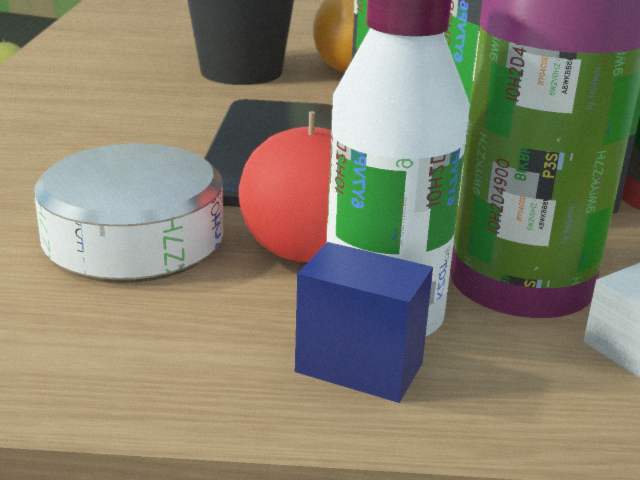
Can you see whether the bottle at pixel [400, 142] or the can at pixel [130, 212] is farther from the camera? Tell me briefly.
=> The can, by depth.
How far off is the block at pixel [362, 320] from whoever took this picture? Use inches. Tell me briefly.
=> 12.3 in or so.
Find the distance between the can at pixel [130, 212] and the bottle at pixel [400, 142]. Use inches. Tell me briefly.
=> ~5.0 in
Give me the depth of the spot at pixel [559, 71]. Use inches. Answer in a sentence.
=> Its depth is about 12.8 in.
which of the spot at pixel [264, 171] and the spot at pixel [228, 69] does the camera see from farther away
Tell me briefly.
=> The spot at pixel [228, 69], by depth.
